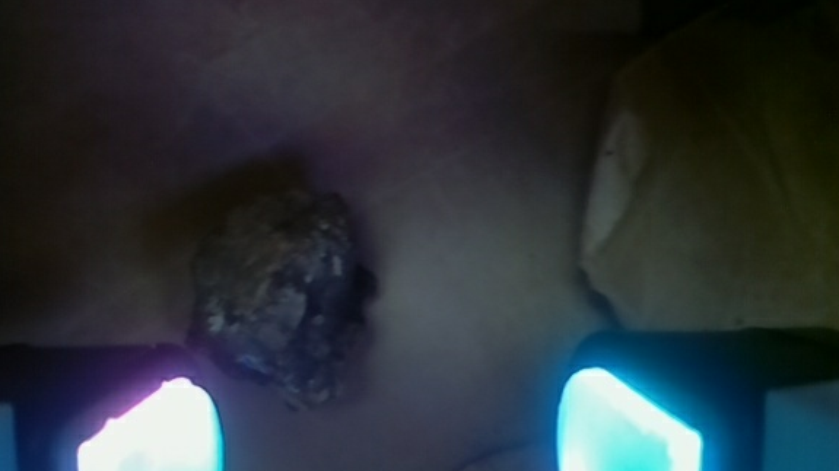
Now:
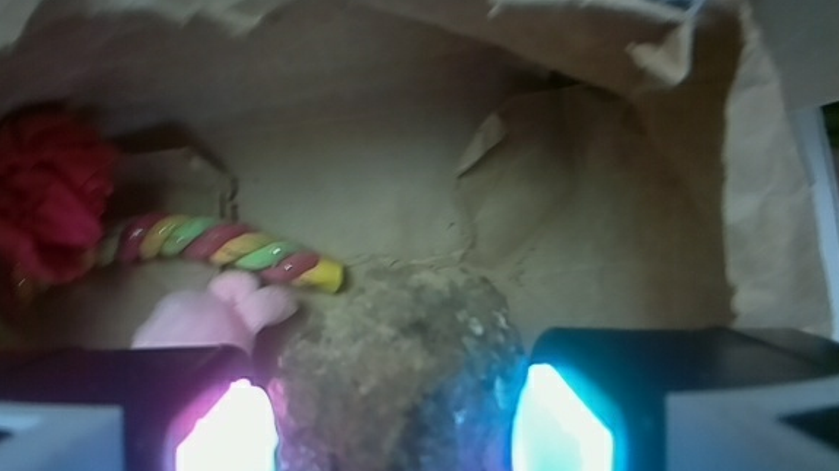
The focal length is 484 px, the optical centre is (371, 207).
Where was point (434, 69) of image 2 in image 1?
[461, 77]
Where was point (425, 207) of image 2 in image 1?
[537, 323]
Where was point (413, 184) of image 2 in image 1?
[501, 290]
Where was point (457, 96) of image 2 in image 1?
[516, 110]
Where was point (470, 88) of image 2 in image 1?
[532, 87]
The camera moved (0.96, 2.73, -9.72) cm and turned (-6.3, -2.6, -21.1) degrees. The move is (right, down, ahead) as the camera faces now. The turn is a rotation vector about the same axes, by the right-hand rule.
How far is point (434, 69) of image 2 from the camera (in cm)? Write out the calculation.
In image 1: (461, 77)
Lens distortion: small
Without the rotation = (461, 77) rotated by (6.3, 2.6, 21.1) degrees = (540, 65)
Parallax in x = 540 - 434 = 106 px
Pixels from centre = 540 - 371 = 169 px
Depth = (focal length * move right - pixels from centre * move ahead) / parallax = (484 * 0.96 - 169 * (-9.72)) / 106 = (464.64 - (-1642.68)) / 106 = 2107.32 / 106 = 19.9 cm
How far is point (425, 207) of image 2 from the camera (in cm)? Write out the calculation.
In image 1: (537, 323)
Lens distortion: small
Without the rotation = (537, 323) rotated by (6.3, 2.6, 21.1) degrees = (514, 325)
Parallax in y = 325 - 207 = 118 px
Pixels from centre = 325 - 207 = 118 px
Depth = (focal length * move down - pixels from centre * move ahead) / parallax = (484 * 2.73 - 118 * (-9.72)) / 118 = (1321.32 - (-1146.96)) / 118 = 2468.28 / 118 = 20.9 cm
